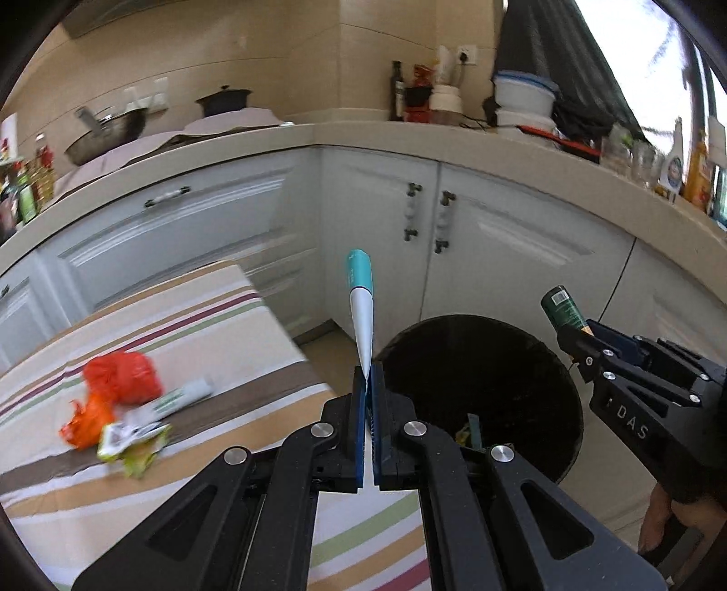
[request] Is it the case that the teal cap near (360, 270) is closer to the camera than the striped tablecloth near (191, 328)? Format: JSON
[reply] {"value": true}
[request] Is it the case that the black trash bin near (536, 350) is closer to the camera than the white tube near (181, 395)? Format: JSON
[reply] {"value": false}
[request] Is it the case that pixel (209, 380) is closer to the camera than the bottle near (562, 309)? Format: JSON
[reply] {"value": false}
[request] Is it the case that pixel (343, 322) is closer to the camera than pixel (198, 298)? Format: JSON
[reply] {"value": false}
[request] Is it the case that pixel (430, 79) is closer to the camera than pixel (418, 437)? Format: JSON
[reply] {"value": false}
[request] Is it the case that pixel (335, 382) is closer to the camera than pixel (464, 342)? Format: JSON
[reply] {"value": false}
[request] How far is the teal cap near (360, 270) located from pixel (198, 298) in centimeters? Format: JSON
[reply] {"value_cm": 25.7}
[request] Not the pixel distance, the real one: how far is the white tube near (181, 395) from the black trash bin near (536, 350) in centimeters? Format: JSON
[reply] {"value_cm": 41.8}
